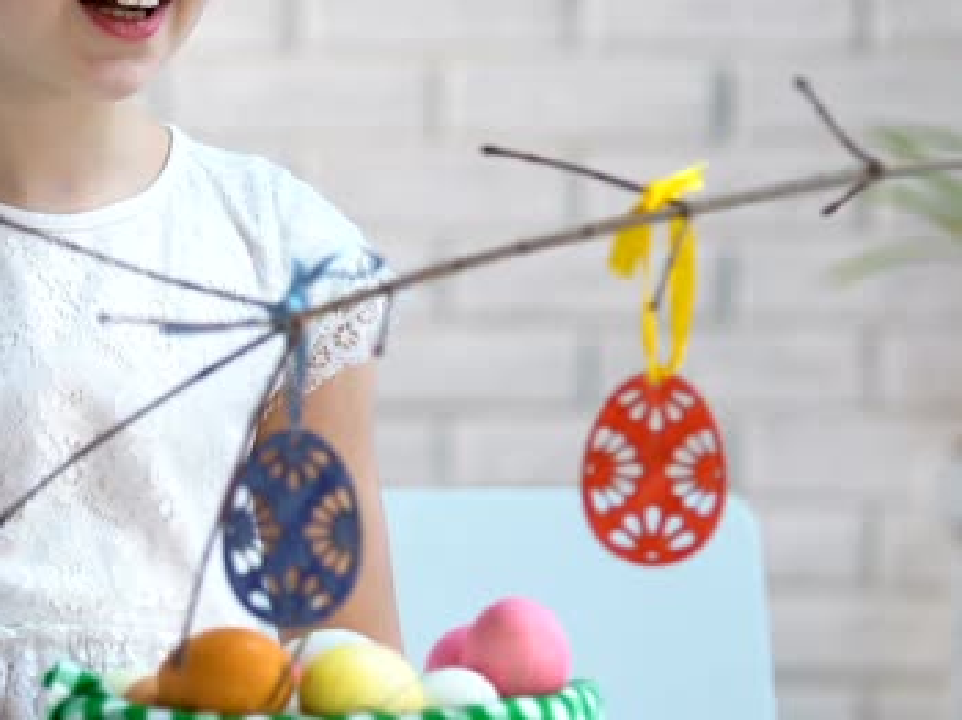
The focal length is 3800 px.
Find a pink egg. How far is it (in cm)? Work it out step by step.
Pixel: (518, 649)
Edge pixels: (471, 625), (567, 674)
Size in pixels = √((567 - 471)² + (674 - 625)²) = 108 px
Real size ≈ 4.6 cm
Distance = focal length × real size / size in pixels = 3800 × 4.6 / 108 = 161.9 cm
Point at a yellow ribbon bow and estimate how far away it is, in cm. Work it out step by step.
Pixel: (680, 273)
Edge pixels: (661, 380), (669, 177)
Size in pixels = √((669 - 661)² + (380 - 177)²) = 203 px
Real size ≈ 8.1 cm
Distance = focal length × real size / size in pixels = 3800 × 8.1 / 203 = 151.6 cm
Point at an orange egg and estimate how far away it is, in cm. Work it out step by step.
Pixel: (226, 674)
Edge pixels: (160, 677), (289, 671)
Size in pixels = √((289 - 160)² + (677 - 671)²) = 129 px
Real size ≈ 5.2 cm
Distance = focal length × real size / size in pixels = 3800 × 5.2 / 129 = 153.2 cm
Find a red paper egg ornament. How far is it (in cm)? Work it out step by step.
Pixel: (658, 419)
Edge pixels: (650, 564), (666, 180)
Size in pixels = √((666 - 650)² + (564 - 180)²) = 384 px
Real size ≈ 15.8 cm
Distance = focal length × real size / size in pixels = 3800 × 15.8 / 384 = 156.4 cm
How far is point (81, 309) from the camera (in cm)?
222.9
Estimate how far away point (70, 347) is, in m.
2.21
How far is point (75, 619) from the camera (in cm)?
217.6
